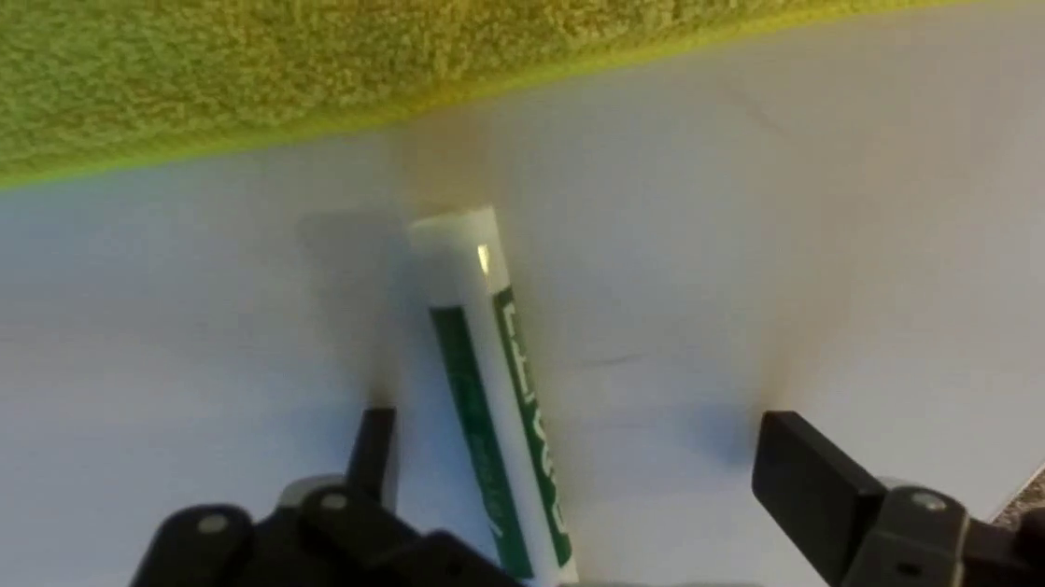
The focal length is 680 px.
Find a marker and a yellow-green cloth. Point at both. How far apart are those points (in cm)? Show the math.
Marker: pixel (453, 239), depth ≈ 14.2 cm
Yellow-green cloth: pixel (13, 91), depth ≈ 13.2 cm
Gap in the image plane ≈ 8.9 cm
Depth gap = 14.2 - 13.2 = 1.0 cm
Total distance = √(gap in the image plane² + depth gap²) = √(8.9² + 1.0²) = 9.0 cm
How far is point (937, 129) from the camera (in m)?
0.15
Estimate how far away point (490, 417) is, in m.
0.15
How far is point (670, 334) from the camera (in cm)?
15.6
